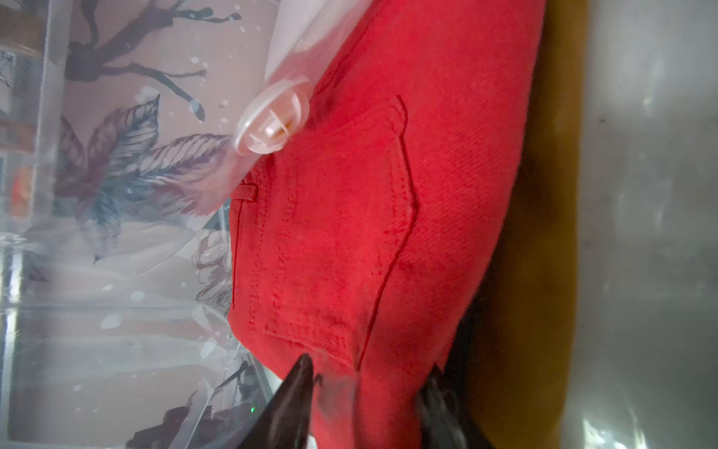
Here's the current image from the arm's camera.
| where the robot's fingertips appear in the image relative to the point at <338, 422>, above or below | above |
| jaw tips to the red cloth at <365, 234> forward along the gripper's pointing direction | 3.6 centimetres |
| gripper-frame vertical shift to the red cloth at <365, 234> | up by 3.3 centimetres |
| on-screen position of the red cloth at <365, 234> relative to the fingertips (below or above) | above |
